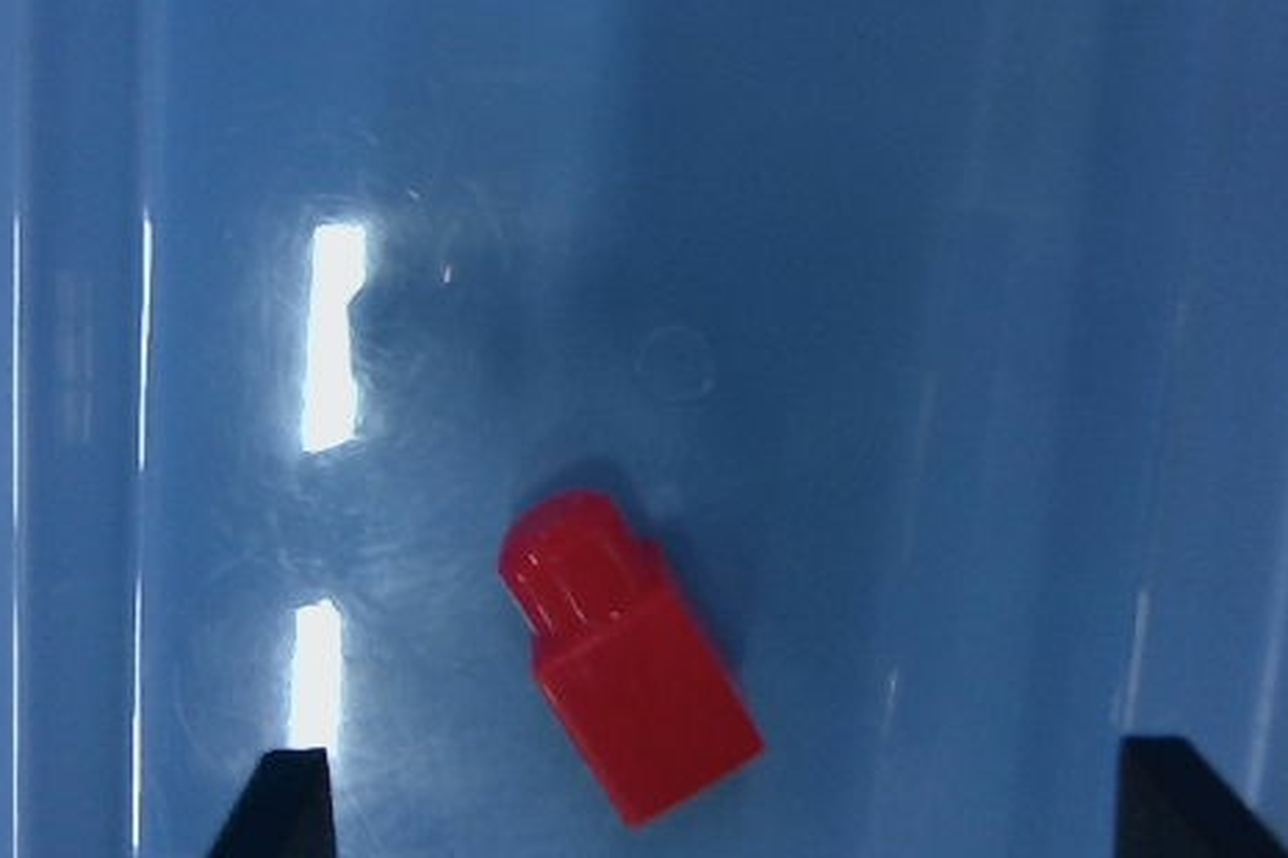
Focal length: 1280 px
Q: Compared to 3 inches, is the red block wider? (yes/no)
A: no
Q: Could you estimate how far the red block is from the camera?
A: 9.4 inches
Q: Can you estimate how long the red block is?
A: 2.4 inches
